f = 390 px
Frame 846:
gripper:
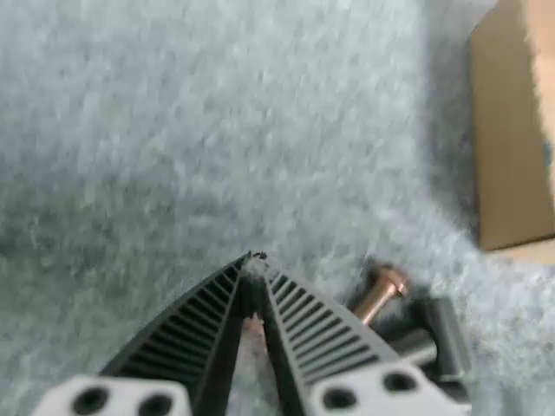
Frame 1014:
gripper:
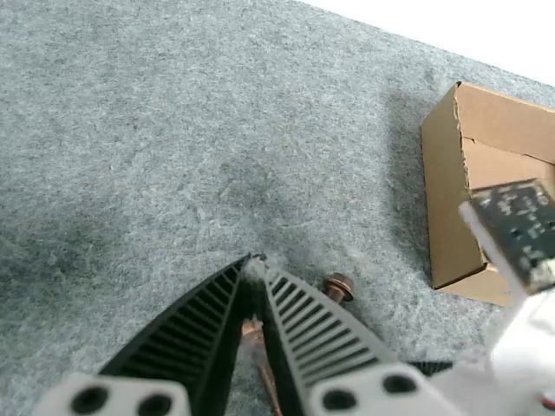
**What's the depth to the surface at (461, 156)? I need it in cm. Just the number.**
26.0

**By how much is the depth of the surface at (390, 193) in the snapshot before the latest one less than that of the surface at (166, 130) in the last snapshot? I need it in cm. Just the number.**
6.0

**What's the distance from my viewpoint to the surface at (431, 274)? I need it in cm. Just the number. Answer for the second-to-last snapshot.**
19.7

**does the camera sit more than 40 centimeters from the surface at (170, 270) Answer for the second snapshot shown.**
nope

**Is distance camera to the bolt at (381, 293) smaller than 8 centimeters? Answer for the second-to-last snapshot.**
nope

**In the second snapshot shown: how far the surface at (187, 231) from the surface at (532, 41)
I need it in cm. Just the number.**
37.5

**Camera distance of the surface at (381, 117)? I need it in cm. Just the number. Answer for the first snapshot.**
22.2

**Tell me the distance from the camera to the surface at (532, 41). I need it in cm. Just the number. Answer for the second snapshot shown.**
37.6

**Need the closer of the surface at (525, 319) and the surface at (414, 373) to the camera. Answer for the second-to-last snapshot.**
surface at (414, 373)

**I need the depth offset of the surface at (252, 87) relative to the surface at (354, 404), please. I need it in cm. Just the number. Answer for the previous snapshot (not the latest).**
13.8

